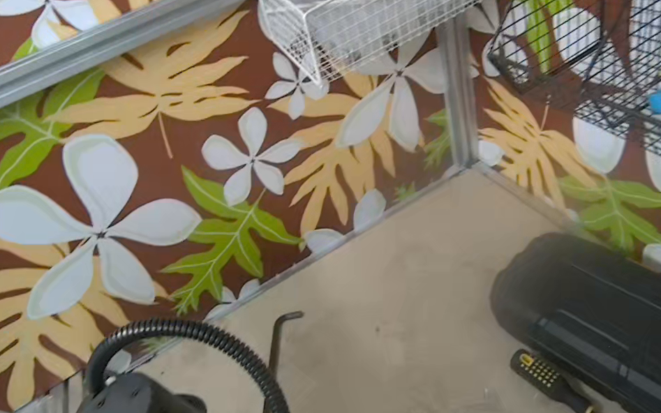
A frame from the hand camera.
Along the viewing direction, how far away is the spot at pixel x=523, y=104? 70.4 cm
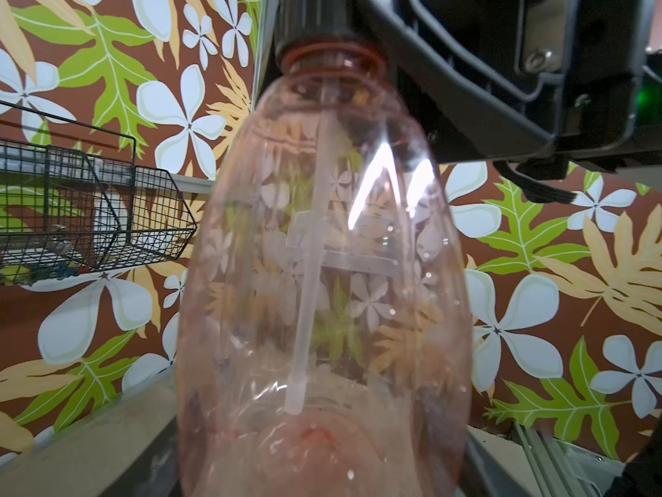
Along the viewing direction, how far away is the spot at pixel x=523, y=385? 62.2 cm
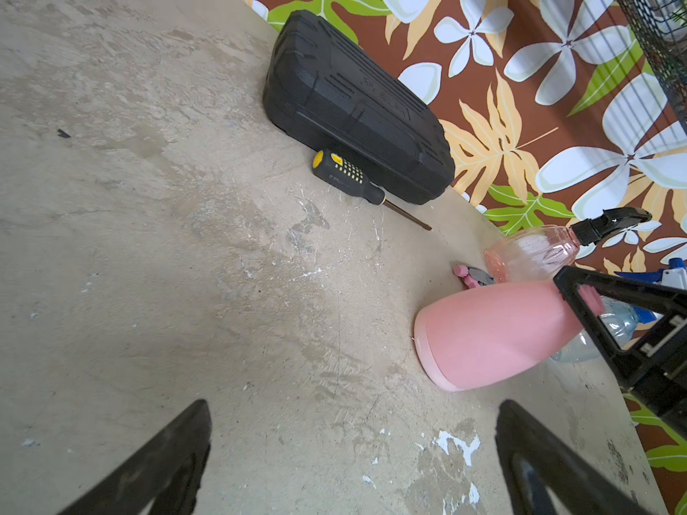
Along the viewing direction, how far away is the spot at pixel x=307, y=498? 17.8 cm
